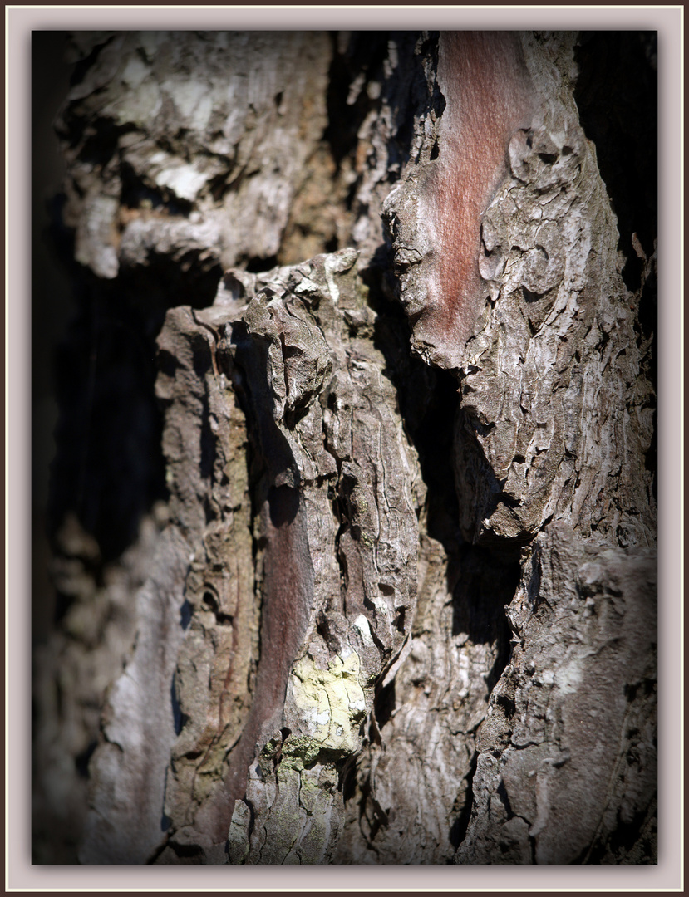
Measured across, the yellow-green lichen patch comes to 0.6 inches.
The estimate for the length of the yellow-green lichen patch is 0.8 inches.
